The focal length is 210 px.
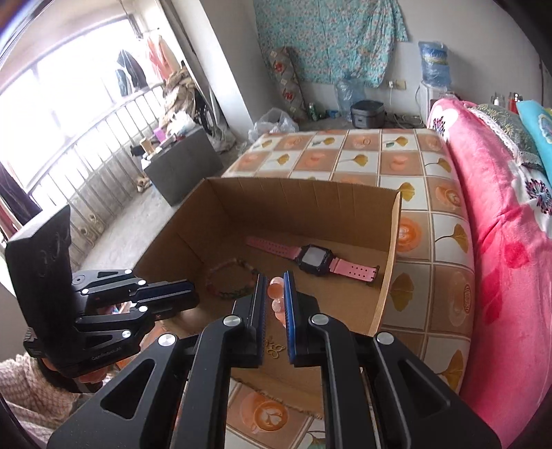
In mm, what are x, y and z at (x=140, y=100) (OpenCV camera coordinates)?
(-1641, -1561, 1866)

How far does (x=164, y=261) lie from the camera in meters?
0.29

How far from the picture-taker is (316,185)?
25.2cm

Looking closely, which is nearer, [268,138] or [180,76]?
[268,138]

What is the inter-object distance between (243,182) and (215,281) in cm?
16.6

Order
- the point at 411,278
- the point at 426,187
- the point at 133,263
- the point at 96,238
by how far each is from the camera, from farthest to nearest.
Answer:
1. the point at 96,238
2. the point at 133,263
3. the point at 426,187
4. the point at 411,278

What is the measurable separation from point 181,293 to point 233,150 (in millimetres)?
1917

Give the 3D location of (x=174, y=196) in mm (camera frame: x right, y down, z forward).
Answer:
(-801, -255, 1562)

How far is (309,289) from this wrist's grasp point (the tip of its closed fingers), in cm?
16.1

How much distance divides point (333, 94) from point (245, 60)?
2.893 ft

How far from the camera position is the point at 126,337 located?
0.334ft

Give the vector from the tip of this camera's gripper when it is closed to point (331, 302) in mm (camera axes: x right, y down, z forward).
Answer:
(72, 59, 125)

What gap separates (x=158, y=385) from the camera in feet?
0.14

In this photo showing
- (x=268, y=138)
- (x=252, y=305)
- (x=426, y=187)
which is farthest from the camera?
(x=268, y=138)

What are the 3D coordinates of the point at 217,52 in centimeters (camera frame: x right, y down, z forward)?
(-44.8, -139.7, 121.7)

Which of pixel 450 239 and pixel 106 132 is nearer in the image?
pixel 450 239

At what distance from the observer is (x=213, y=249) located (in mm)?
378

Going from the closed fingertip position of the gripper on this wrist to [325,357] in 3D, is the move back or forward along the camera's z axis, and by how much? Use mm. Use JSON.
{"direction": "back", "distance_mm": 64}

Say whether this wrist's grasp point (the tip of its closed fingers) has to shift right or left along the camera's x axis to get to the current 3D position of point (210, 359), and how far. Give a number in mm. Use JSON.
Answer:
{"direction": "left", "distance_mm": 22}

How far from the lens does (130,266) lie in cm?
126.8

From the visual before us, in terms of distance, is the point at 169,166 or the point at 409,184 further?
the point at 169,166

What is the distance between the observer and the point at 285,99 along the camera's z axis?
1752 mm

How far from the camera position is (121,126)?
5.938ft

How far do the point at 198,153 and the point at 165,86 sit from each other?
104.5 cm

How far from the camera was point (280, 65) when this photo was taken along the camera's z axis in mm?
1479

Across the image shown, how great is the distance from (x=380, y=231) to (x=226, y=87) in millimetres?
1811

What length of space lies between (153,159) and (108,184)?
1.17 m
